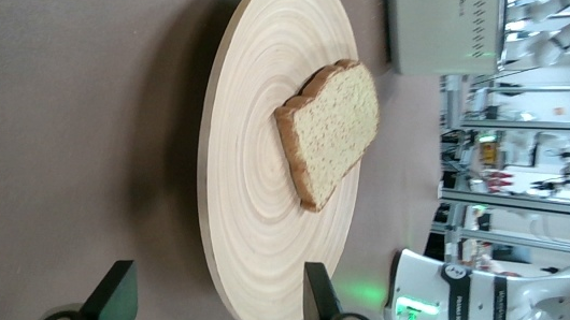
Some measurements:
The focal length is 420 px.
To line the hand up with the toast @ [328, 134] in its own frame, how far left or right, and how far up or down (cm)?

9.1 cm right, then 4.5 cm up.

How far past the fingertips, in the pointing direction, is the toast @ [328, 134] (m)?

0.248 m.

